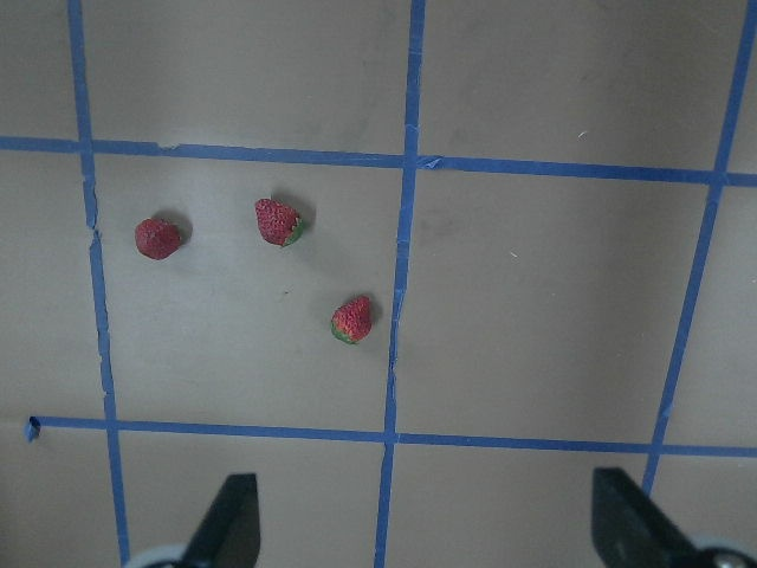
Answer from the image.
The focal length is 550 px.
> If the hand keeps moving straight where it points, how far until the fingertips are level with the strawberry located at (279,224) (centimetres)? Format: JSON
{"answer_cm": 24.6}
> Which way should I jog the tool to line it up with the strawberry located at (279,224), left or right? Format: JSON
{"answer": "left"}
